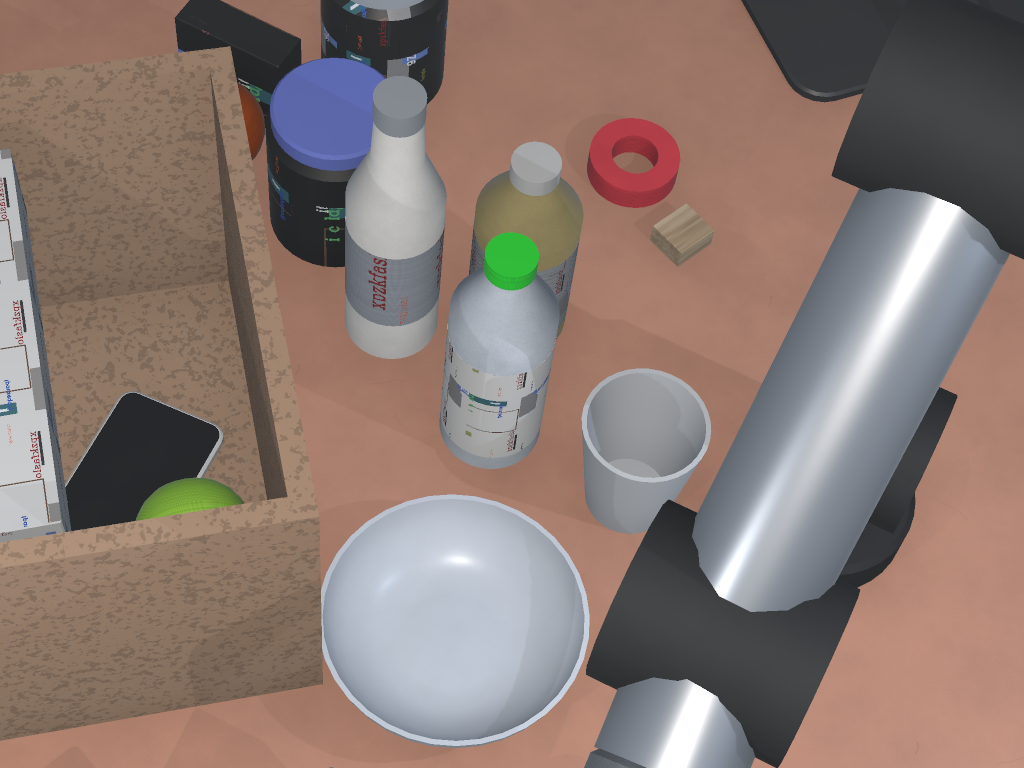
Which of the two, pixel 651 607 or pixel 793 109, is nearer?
pixel 651 607

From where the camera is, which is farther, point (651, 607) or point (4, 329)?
point (4, 329)

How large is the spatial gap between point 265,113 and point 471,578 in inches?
14.37

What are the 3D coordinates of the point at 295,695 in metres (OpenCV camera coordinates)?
(-0.126, 0.182, 1.169)

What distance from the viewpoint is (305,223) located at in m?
1.277

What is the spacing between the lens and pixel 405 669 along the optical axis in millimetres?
1178

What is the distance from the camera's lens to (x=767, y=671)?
2.834 ft

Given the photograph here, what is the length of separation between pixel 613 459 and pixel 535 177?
198 mm

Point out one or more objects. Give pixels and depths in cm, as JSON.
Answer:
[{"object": "cup", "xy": [640, 443], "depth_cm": 124.6}]

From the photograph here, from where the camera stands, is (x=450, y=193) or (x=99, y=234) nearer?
(x=99, y=234)

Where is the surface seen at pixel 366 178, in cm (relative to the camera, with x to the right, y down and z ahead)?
(-8.4, -11.9, 115.5)

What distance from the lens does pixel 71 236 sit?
1227mm

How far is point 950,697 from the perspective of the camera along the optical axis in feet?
3.932

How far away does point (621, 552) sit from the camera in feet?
4.039

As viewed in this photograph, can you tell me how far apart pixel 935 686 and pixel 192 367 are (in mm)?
501

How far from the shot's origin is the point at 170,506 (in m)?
1.147

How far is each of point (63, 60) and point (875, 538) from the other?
25.40 inches

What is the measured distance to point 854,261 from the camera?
32.67 inches
